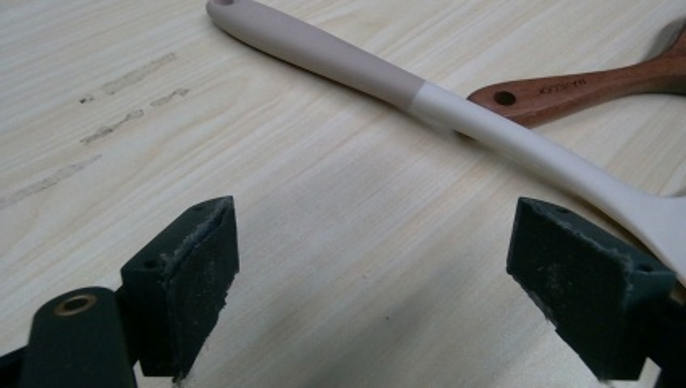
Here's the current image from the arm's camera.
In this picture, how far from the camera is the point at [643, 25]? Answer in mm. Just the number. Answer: 203
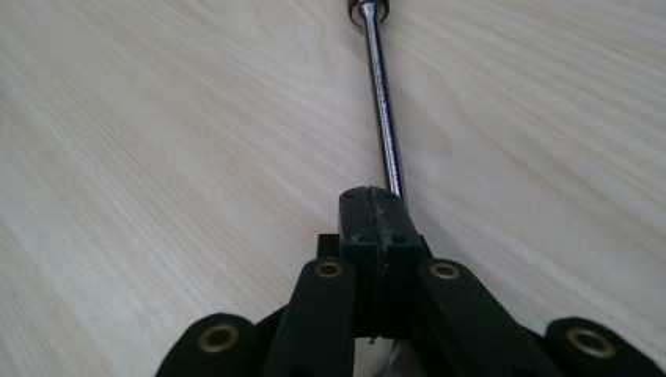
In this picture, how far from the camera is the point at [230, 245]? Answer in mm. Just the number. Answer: 122
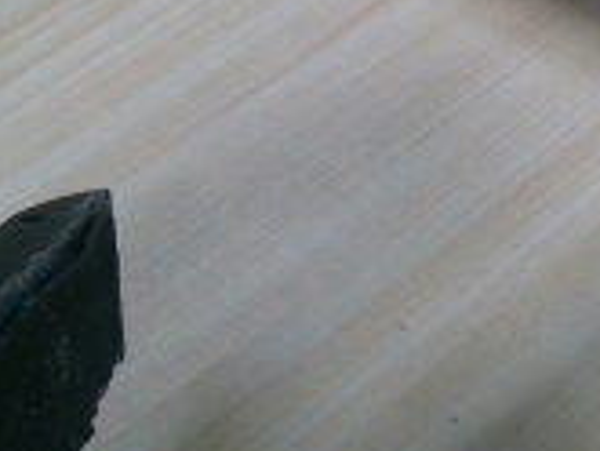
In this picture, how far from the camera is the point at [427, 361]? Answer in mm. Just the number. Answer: 126
